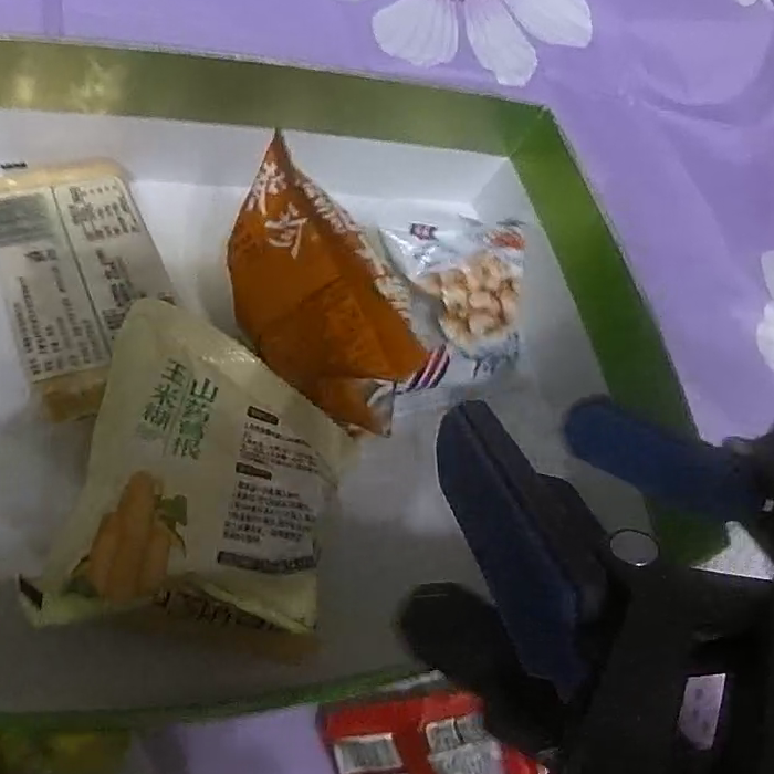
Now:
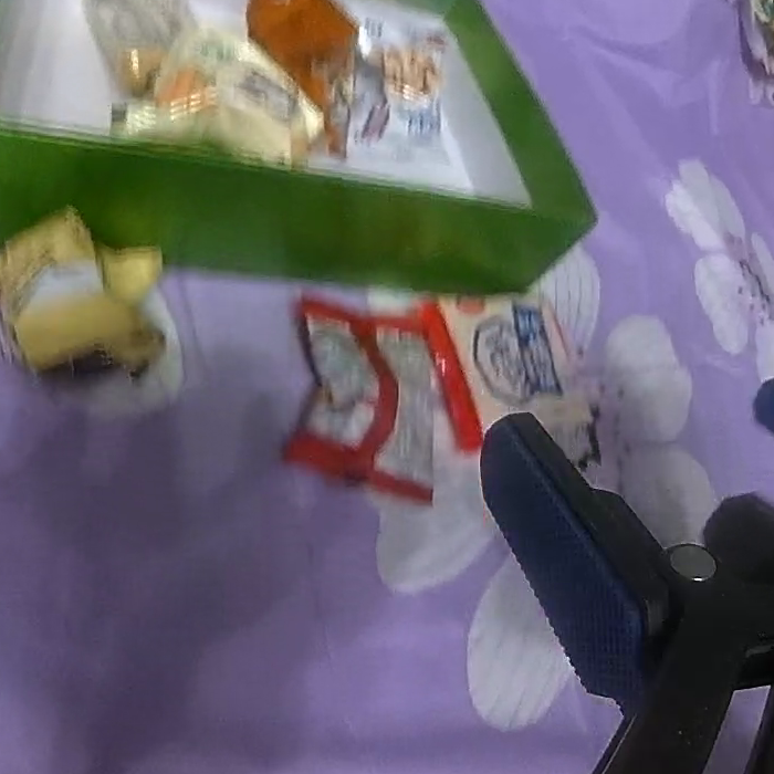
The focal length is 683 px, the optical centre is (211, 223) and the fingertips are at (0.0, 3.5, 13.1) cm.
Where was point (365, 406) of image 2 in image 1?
out of view
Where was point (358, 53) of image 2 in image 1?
[403, 286]
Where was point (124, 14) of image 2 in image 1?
[38, 274]
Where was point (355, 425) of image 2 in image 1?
out of view
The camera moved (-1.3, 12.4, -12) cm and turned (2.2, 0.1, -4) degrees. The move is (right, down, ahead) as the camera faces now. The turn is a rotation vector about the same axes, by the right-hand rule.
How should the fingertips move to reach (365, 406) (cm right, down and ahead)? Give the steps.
Same point in image 1: out of view, so can't triangulate
Estimated depth ~ 23.9 cm
Right of the camera ~ 5.6 cm
Down from the camera ~ 6.7 cm
From the fingertips = (right, down, depth) - fingertips = (5.6, 6.7, 23.9) - (0.0, 3.5, 13.1) = (5.6, 3.2, 10.8) cm
Would closing now pinch that exact spot? no
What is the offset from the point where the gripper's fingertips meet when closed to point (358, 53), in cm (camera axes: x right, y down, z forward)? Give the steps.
Same point in image 1: (403, 286)
Lens distortion: small
Without the rotation = (403, 286) rotated by (-2.2, -0.1, 4) degrees = (397, 326)
Shift in y = 326 - 53 = 273 px
Pixels from centre = 326 - 223 = 103 px
Depth = (focal length * move down - pixels from centre * move ahead) / shift = (683 * 12.4 - 103 * (-12)) / 273 = (8469.2 - (-1236)) / 273 = 9705.2 / 273 = 35.6 cm
Right of the camera ~ 8.0 cm
Down from the camera ~ -9.2 cm
From the fingertips = (right, down, depth) - fingertips = (8.0, -9.2, 35.6) - (0.0, 3.5, 13.1) = (8.0, -12.7, 22.5) cm
Would closing now pinch that exact spot? no
